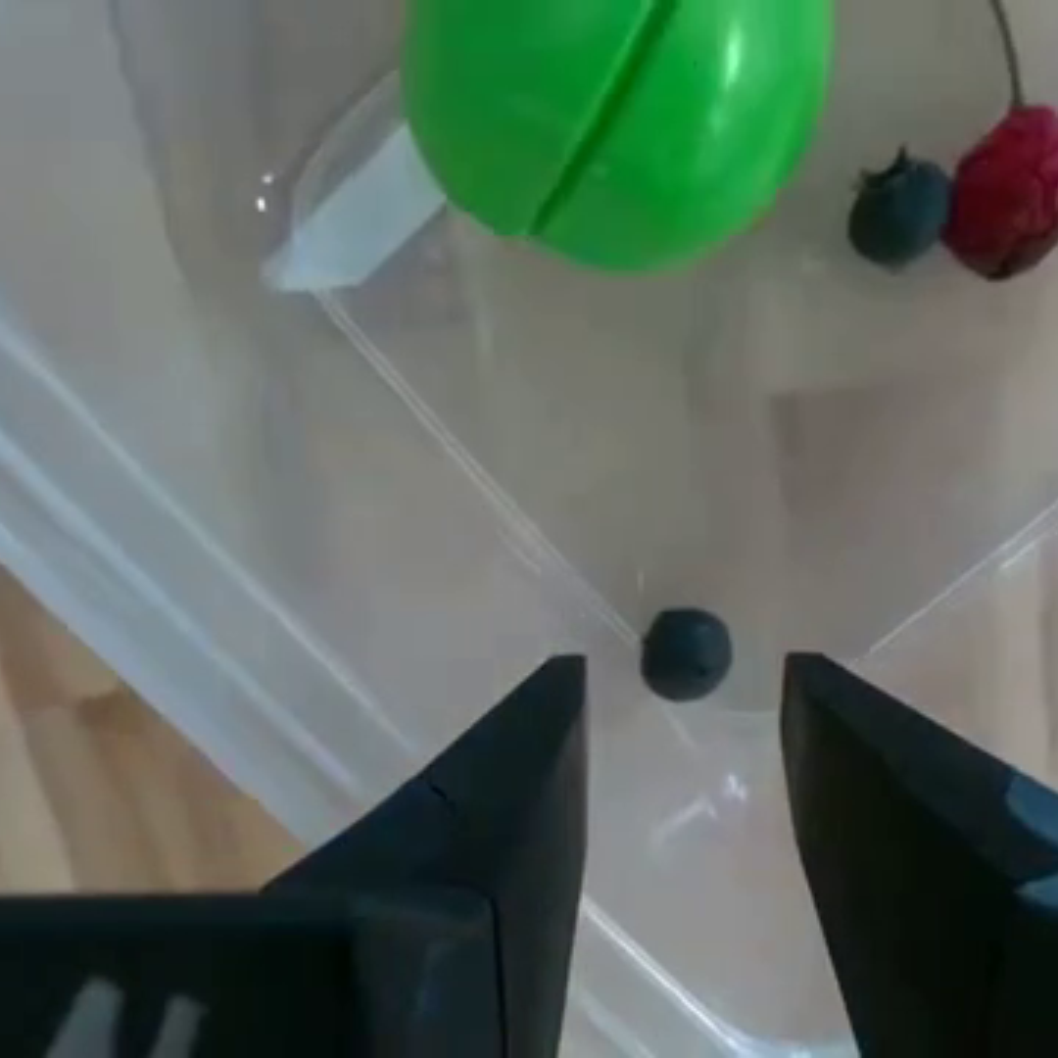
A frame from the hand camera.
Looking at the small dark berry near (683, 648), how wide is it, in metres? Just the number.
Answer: 0.015
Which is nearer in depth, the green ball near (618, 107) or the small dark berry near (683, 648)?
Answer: green ball
